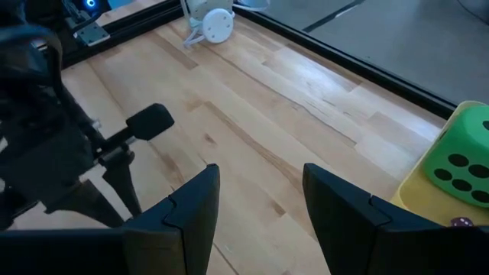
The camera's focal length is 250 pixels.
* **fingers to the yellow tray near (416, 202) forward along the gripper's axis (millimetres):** 147
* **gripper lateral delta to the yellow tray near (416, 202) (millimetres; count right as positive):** 192
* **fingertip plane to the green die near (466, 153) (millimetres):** 131
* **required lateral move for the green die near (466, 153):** right
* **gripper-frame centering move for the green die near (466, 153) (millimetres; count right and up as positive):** (213, -47)
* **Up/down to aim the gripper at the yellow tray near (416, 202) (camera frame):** down
